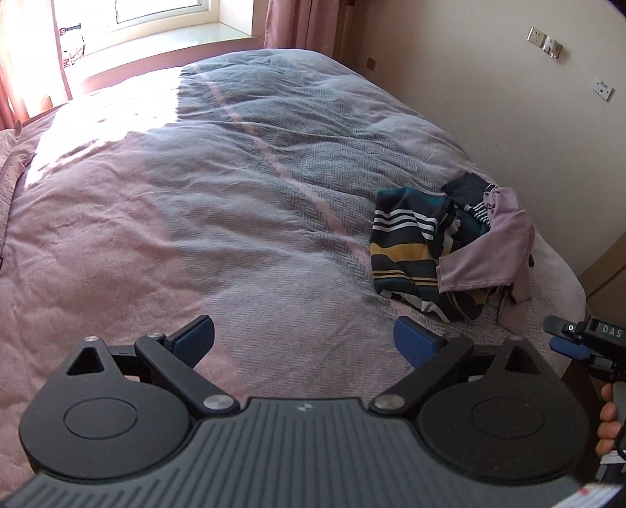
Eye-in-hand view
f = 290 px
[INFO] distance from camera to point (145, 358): 79 mm
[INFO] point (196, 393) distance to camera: 64 mm
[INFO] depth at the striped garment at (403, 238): 471 mm
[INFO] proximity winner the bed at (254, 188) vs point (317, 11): the bed at (254, 188)
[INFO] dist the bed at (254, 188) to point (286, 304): 244 mm
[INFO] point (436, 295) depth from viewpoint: 409 mm
